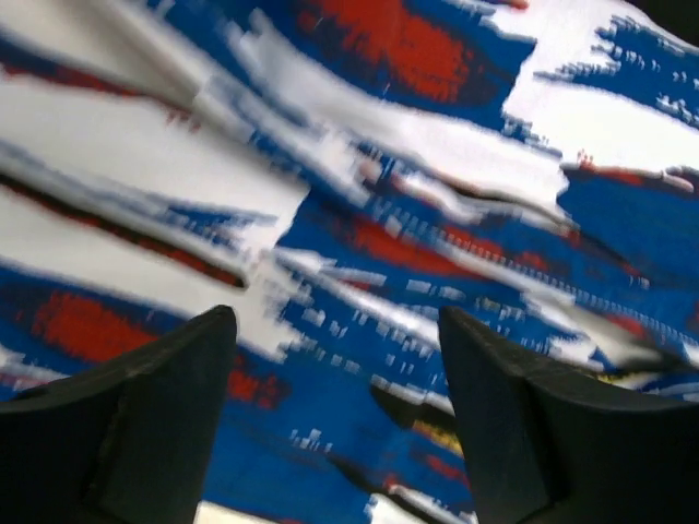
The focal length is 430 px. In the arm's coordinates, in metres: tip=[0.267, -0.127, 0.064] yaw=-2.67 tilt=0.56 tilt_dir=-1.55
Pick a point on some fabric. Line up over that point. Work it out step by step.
Fabric: pixel (360, 197)
Where the gripper would land: (308, 260)
Offset right in the image ~ 0.025 m
Offset up in the image ~ 0.029 m
Image right, in the arm's axes = (cos(yaw), sin(yaw)) = (cos(-2.67), sin(-2.67)) = (-0.891, -0.454)
Image up, in the arm's axes = (-sin(yaw), cos(yaw)) = (0.454, -0.891)
Move = offset right * image right + offset up * image up = 0.025 * (-0.891, -0.454) + 0.029 * (0.454, -0.891) = (-0.009, -0.037) m
New position = tip + move = (0.267, -0.127) + (-0.009, -0.037) = (0.258, -0.164) m
Distance to move = sqrt((-0.009)**2 + (-0.037)**2) = 0.038 m
Lined up before the move (within 0.02 m)? 0.038 >= 0.02, so no
